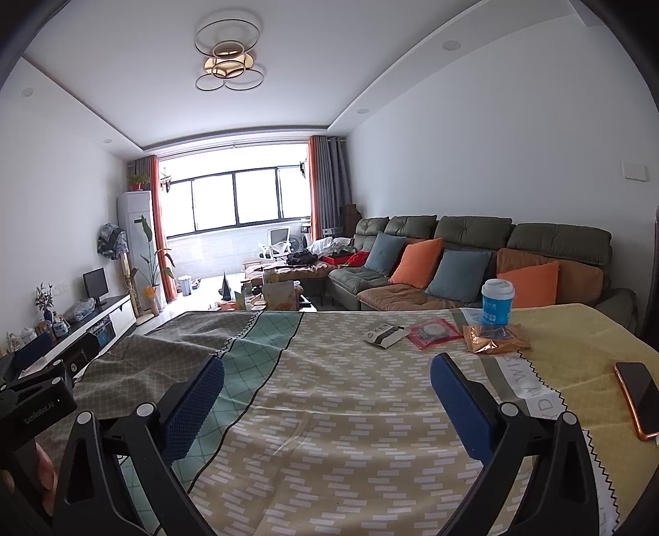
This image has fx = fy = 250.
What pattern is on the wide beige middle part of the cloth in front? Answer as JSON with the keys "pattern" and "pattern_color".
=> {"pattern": "short staggered dashes, like bricks", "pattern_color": "white"}
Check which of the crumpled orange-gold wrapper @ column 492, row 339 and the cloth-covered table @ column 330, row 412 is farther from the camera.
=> The crumpled orange-gold wrapper
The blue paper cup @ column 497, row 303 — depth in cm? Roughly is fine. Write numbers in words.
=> Thirty-three centimetres
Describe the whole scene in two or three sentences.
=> A bright living room is seen past black gripper arms with dark blue pads, which reach over a cloth-covered surface holding a cup, a few packets and a phone. A long sofa with cushions runs along the right wall, and a low white cabinet with a monitor stands on the left. At the far end is a wide window with curtains, and a ceiling light made of rings hangs above.
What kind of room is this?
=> A living room
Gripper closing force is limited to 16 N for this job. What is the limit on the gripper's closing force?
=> 16 N
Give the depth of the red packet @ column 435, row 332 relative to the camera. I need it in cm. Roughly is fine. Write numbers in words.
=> Thirty-six centimetres
